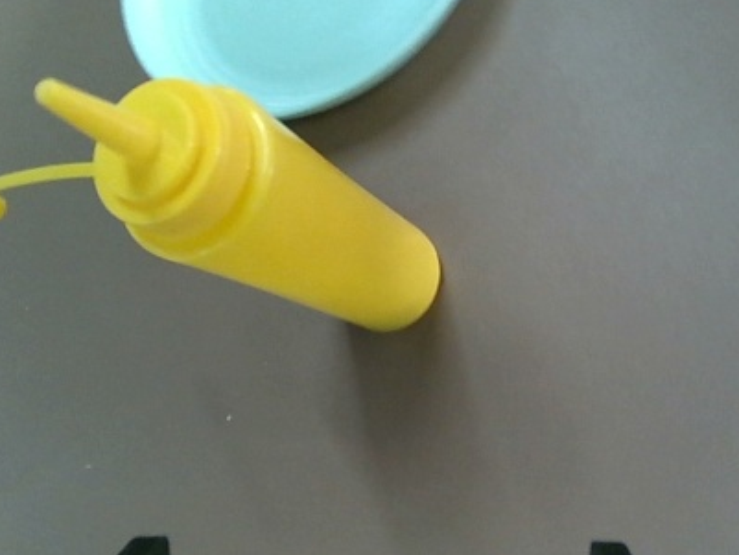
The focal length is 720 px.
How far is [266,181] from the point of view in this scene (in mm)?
181

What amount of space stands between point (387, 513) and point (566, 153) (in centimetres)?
16.4

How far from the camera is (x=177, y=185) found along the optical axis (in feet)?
0.56

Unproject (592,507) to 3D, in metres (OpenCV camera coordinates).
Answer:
(0.082, 0.084, 0.252)

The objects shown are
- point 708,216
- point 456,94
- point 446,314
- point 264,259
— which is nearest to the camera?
point 264,259

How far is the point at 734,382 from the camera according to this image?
0.794 ft

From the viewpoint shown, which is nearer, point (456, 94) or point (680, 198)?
point (680, 198)

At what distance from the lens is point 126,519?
34.1 centimetres

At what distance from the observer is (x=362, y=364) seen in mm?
306

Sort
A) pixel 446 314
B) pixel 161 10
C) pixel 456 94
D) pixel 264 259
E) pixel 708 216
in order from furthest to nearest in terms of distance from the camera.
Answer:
pixel 161 10 > pixel 456 94 > pixel 446 314 > pixel 708 216 > pixel 264 259

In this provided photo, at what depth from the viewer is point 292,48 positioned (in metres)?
0.35

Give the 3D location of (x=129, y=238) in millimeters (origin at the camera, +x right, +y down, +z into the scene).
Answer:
(-122, -20, 378)

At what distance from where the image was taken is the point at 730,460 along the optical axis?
0.776ft

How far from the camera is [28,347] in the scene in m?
0.39

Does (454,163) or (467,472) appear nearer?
(467,472)

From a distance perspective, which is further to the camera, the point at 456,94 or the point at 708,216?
the point at 456,94

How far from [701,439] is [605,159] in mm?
114

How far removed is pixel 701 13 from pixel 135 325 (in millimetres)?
293

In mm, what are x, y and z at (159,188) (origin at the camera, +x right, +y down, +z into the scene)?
(-48, -20, 170)

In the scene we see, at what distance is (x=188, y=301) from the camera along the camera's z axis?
35.3cm

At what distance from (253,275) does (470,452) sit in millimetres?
124

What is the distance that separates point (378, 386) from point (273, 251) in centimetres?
12.0

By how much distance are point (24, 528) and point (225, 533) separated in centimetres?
11.9
